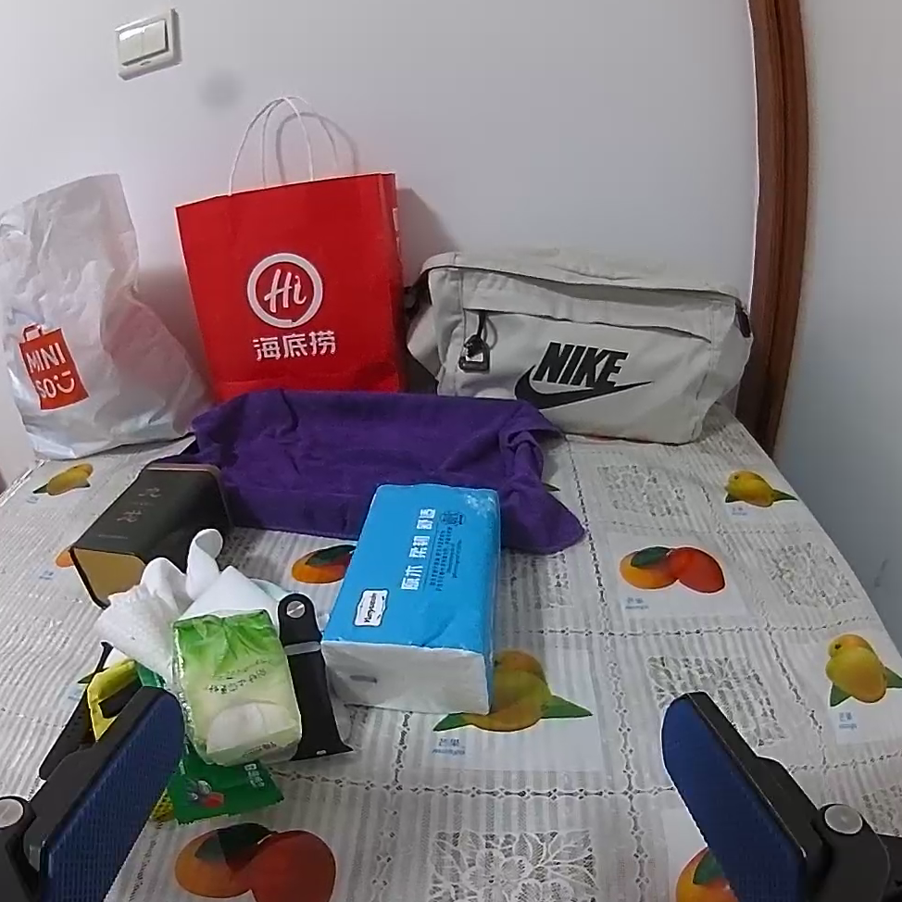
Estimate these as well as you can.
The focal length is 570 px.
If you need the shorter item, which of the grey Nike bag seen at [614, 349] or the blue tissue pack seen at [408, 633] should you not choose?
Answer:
the grey Nike bag
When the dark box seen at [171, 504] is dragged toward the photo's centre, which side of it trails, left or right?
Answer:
left
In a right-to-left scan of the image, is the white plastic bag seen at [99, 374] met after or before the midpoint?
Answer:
after
